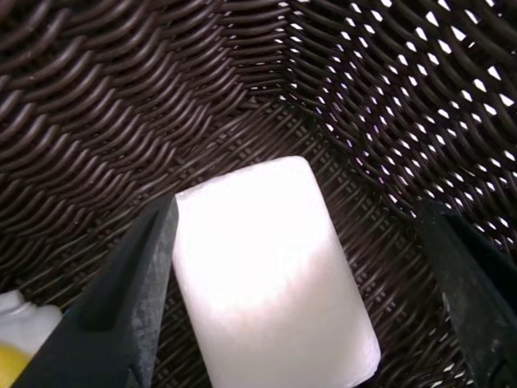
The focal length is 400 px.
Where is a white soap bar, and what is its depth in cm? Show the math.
Position in the image: (267, 284)
Edge pixels: (190, 318), (346, 259)
Apparent span = √((346 − 190)² + (318 − 259)²) = 167 px
Real span ≈ 6.0 cm
Depth = focal length × real span / apparent span = 400 × 6.0 / 167 = 14.4 cm
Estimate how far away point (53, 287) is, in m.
0.17
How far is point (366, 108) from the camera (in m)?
0.15
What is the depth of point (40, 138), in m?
0.12
